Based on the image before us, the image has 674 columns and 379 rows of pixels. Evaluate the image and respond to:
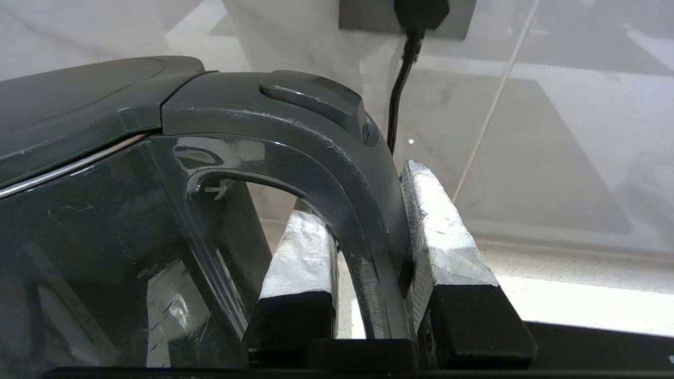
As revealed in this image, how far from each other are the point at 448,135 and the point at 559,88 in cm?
9.0

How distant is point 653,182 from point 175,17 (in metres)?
0.44

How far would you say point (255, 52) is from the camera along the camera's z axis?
0.27 metres

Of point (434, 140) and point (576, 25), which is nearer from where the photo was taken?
point (576, 25)

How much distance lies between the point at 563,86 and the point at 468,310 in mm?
265

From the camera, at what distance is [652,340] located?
1.212 feet

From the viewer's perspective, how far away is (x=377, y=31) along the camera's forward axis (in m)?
0.24

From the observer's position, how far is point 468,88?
0.27 meters

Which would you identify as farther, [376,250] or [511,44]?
[511,44]

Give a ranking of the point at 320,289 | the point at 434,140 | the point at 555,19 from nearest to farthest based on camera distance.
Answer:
the point at 320,289
the point at 555,19
the point at 434,140

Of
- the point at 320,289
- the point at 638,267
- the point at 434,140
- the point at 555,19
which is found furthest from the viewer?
the point at 638,267

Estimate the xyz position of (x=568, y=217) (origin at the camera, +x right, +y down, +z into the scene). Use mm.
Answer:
(246, 25, 361)

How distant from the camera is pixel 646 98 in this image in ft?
0.87

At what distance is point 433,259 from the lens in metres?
0.09

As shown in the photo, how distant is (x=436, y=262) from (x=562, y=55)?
0.25m

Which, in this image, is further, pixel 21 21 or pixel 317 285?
pixel 21 21

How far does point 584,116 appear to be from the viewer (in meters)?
0.28

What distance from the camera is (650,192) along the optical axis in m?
0.33

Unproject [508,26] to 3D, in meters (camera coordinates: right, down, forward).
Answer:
(0.120, -0.118, 0.239)

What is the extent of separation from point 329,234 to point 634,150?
0.33 m

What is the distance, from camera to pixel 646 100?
0.27m

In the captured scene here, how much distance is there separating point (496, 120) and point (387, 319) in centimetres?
24.1

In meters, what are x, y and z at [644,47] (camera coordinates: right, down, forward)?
(0.218, -0.104, 0.241)
